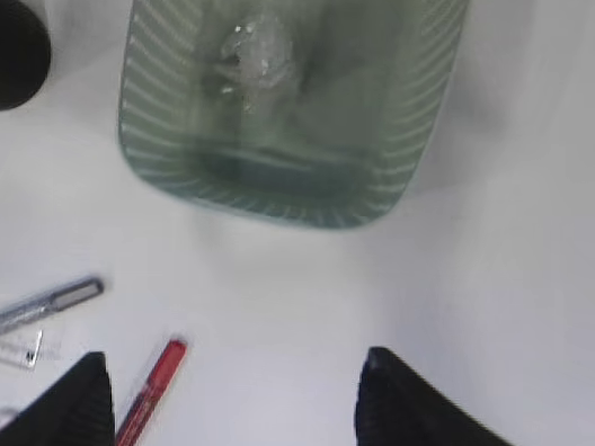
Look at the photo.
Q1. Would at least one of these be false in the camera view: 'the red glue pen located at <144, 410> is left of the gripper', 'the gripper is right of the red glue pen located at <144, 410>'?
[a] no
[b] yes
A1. a

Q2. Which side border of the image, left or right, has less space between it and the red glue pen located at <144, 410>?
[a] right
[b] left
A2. b

